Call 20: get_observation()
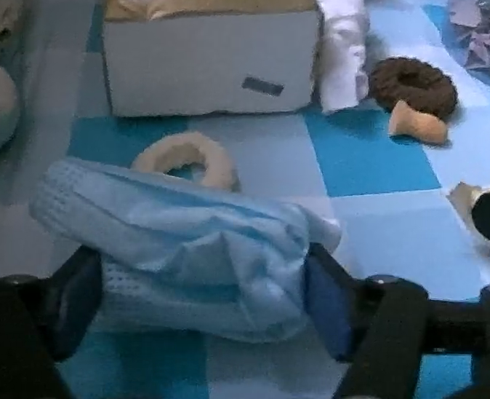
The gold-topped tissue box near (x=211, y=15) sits nine inches from the camera.
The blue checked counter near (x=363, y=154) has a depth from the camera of ten inches.
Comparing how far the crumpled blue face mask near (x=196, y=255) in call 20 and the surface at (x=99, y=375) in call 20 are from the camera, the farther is the surface at (x=99, y=375) in call 20.
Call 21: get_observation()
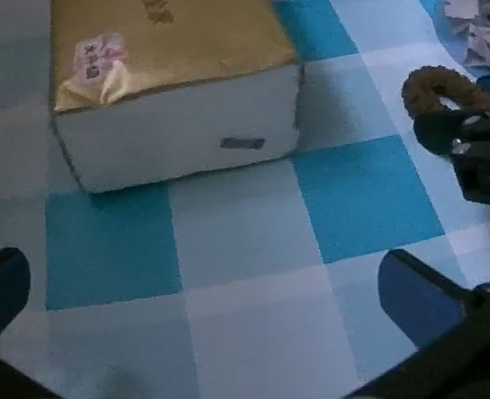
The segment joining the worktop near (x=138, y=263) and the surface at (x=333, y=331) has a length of three inches.
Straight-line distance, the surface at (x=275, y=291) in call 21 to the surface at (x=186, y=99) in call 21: three inches.
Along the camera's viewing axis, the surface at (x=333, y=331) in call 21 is eight inches out.
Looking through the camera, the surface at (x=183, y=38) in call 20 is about nine inches away.
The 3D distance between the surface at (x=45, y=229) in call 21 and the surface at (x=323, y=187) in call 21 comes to five inches.
